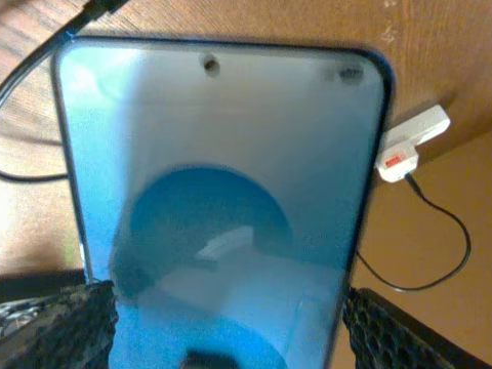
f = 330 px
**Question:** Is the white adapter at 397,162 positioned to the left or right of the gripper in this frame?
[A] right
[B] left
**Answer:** [A] right

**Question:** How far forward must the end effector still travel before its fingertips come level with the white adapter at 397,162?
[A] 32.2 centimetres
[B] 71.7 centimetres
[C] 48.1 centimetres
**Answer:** [A] 32.2 centimetres

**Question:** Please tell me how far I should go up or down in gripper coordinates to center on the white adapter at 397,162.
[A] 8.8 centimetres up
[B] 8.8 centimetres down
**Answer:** [B] 8.8 centimetres down

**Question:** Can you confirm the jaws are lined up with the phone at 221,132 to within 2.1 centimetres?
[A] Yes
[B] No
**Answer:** [B] No

